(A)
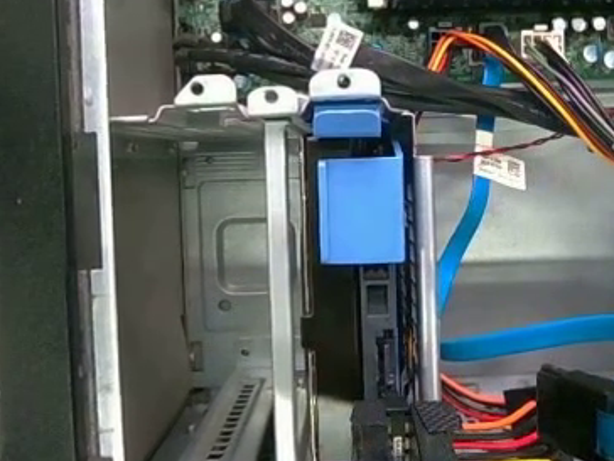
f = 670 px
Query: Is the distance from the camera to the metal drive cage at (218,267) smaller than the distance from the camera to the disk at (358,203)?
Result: no
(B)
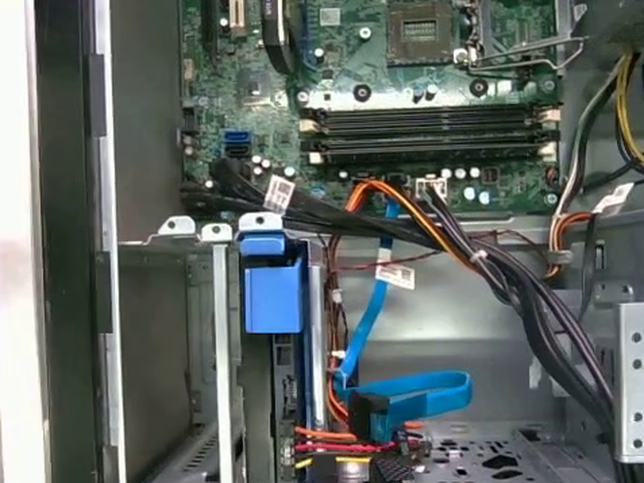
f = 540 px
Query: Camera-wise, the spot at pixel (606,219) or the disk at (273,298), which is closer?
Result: The disk at (273,298) is nearer the lens.
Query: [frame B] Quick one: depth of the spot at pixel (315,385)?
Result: 22.2 centimeters or so.
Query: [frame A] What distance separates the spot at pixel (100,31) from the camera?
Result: 15.7 centimeters from the camera.
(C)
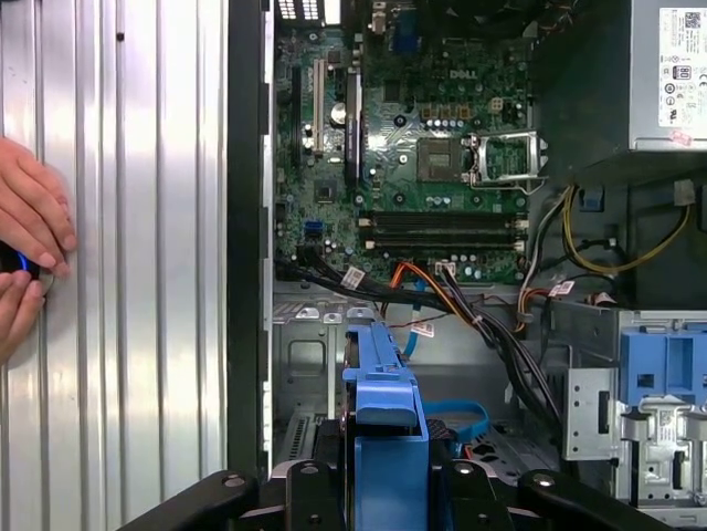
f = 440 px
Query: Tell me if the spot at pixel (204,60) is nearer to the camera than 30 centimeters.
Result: no
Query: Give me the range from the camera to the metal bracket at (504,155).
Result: 42.6 centimeters or so.
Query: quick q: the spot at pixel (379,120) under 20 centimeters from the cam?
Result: no
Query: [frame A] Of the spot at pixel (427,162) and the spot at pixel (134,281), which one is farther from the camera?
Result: The spot at pixel (134,281) is further.
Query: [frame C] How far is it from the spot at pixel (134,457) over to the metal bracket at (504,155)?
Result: Somewhere around 47.9 centimeters.
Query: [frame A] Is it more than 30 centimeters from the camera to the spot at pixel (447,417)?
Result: no
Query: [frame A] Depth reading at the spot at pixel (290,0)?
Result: Roughly 29.5 centimeters from the viewpoint.
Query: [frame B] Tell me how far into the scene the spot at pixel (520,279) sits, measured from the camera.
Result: Around 28.0 centimeters.
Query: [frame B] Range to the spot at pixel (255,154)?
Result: Depth: 36.0 centimeters.
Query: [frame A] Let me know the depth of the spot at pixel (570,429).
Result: That's 17.1 centimeters.
